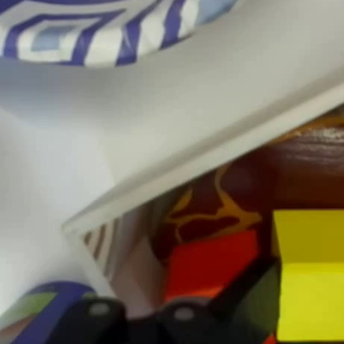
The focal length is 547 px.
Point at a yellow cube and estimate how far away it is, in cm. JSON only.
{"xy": [331, 276], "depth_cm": 15.1}
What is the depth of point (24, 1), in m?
0.174
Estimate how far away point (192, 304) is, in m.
0.126
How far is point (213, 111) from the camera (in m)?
0.200
